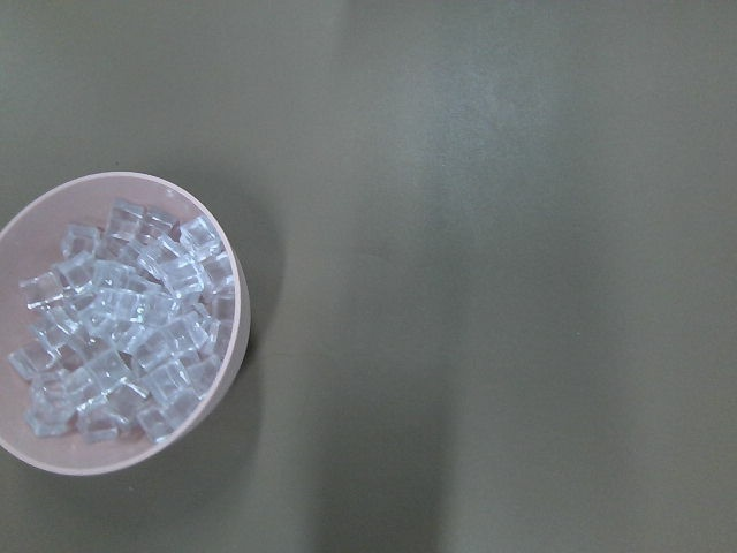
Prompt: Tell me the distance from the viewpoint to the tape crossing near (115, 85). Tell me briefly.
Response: I don't see any tape crossing in this image.

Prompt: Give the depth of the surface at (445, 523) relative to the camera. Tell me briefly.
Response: The depth is 378 mm.

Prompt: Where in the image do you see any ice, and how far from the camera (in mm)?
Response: (127, 334), 389 mm

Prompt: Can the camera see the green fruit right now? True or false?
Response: False

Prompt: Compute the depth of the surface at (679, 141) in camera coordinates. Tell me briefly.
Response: I'd say 418 mm.

